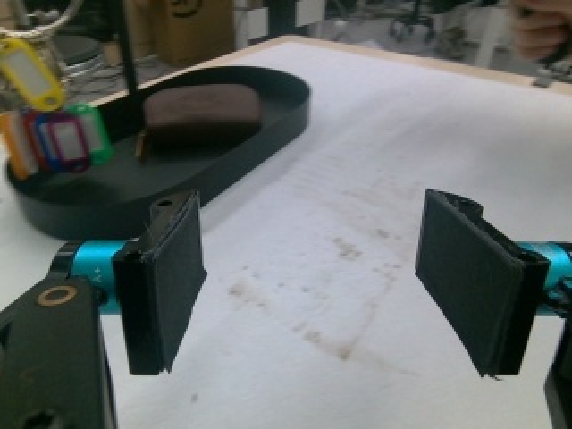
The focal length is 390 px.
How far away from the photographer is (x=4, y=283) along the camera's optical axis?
219 mm

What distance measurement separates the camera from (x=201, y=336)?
0.195 m

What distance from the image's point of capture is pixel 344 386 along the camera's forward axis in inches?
6.95

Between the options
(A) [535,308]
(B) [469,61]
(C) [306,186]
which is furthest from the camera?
(B) [469,61]

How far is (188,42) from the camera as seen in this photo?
2.415m

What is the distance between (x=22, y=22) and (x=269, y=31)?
1.005m

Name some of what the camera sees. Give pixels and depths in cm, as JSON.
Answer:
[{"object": "brown pouch", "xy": [202, 106], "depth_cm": 35.1}]

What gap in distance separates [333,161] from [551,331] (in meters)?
0.198

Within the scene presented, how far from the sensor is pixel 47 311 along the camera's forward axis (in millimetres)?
62

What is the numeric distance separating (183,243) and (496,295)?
2.67 inches

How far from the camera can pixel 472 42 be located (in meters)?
3.078

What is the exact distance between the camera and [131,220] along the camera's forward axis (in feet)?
0.802

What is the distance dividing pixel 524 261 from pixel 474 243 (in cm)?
1.3

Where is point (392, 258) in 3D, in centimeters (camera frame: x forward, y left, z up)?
(24.4, -6.6, -2.7)

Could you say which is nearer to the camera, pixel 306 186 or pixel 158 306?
pixel 158 306

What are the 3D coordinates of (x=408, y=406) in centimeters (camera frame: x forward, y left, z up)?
(17.0, -5.3, -8.4)

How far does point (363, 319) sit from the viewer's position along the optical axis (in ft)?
0.678

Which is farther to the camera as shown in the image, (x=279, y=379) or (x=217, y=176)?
(x=217, y=176)
